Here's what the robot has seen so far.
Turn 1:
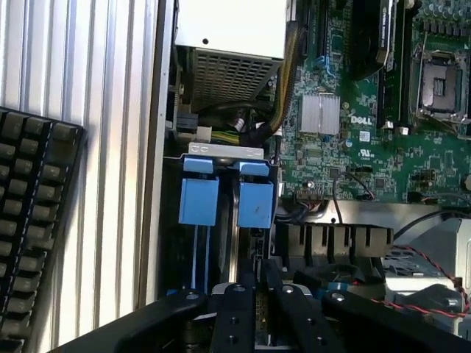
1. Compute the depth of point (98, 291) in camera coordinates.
About 31.4 centimeters
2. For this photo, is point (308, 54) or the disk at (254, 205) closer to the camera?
The disk at (254, 205)
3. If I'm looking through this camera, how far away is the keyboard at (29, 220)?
About 26.9 centimeters
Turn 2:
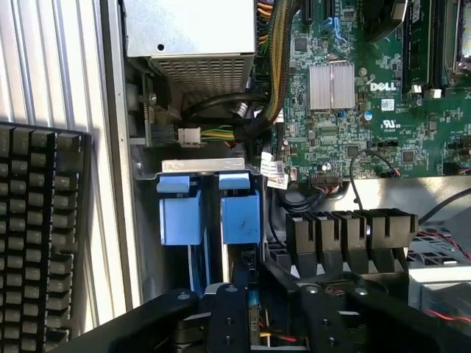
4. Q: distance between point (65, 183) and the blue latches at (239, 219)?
About 20.6 centimeters
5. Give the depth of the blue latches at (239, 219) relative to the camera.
About 16.0 centimeters
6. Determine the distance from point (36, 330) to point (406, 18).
About 48.7 centimeters
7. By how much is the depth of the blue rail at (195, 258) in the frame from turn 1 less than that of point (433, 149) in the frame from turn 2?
10.6 centimeters
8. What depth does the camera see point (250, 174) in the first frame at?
About 17.0 centimeters
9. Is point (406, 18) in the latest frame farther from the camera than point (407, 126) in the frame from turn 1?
No
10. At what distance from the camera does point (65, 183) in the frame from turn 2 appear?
About 27.9 centimeters
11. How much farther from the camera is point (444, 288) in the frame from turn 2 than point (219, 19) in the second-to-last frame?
4.0 centimeters
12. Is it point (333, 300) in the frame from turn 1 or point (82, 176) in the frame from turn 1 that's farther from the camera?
Point (82, 176) in the frame from turn 1
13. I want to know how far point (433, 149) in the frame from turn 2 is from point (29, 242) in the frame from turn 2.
About 42.2 centimeters
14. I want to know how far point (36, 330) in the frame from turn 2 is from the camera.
About 29.7 centimeters
